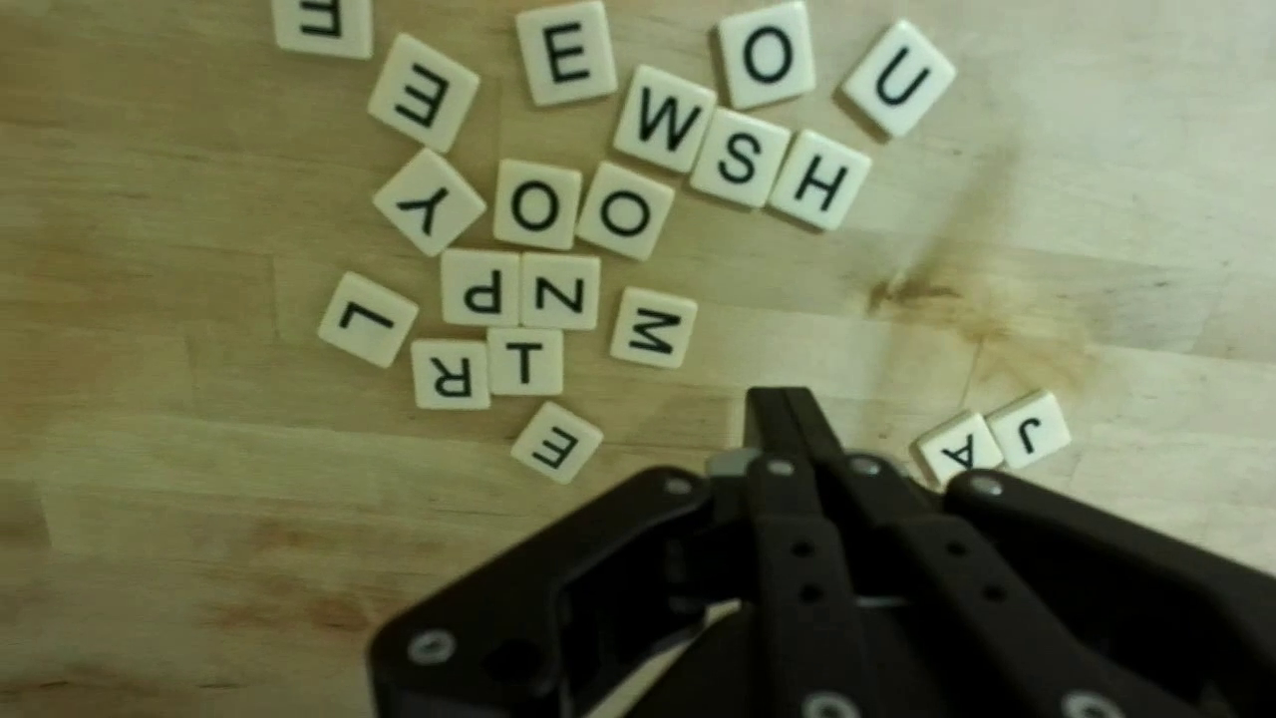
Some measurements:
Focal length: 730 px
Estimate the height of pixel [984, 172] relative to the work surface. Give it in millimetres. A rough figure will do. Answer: 0 mm
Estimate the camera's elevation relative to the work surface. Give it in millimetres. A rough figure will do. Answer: 174 mm
